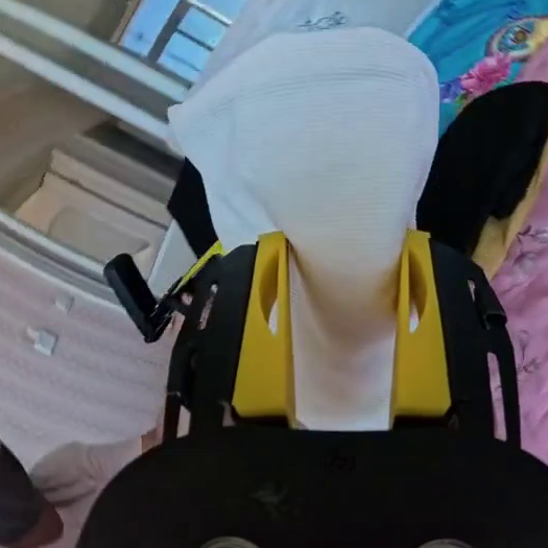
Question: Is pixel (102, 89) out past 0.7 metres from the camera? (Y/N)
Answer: Y

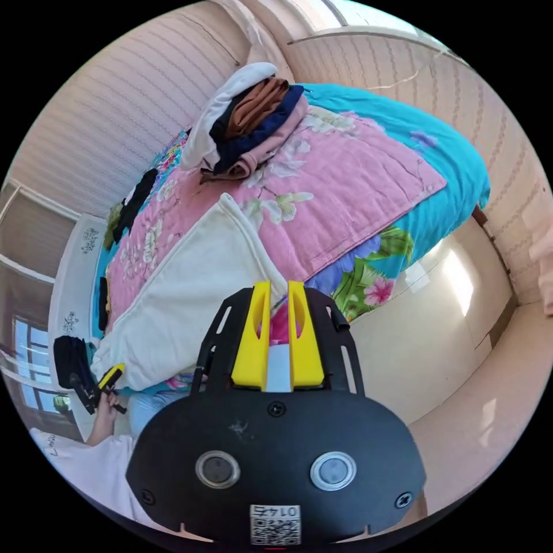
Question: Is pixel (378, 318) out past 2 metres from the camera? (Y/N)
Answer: N

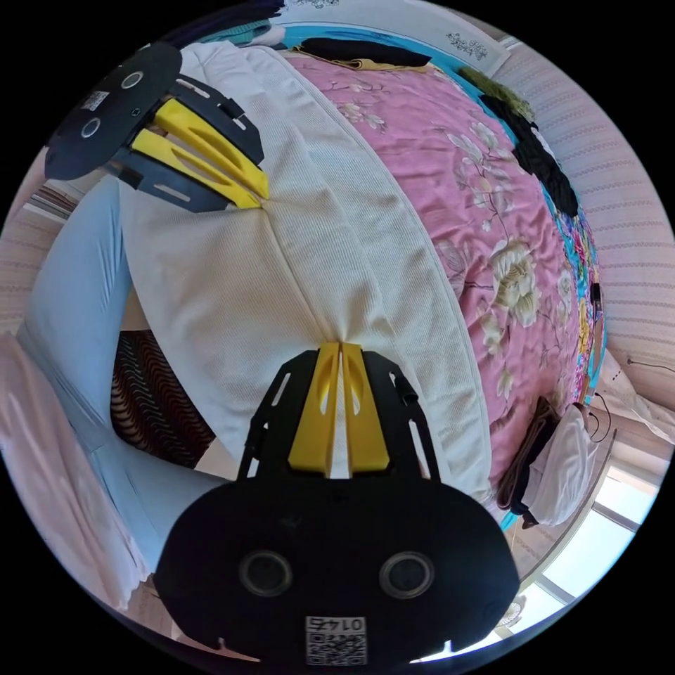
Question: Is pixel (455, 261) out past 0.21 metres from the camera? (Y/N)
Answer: Y

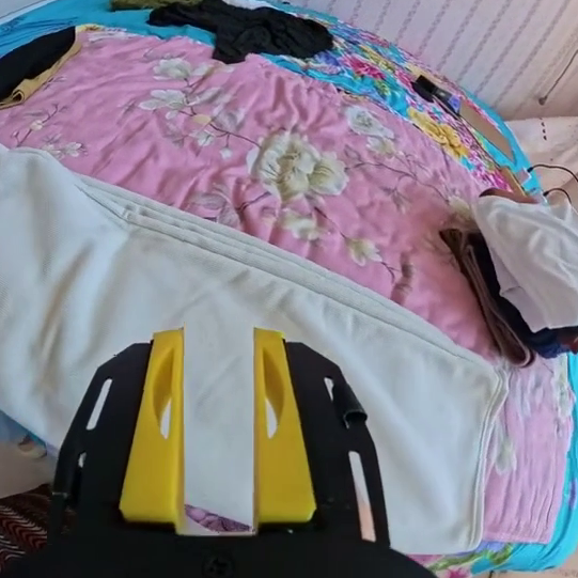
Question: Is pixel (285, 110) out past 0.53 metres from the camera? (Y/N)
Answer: Y

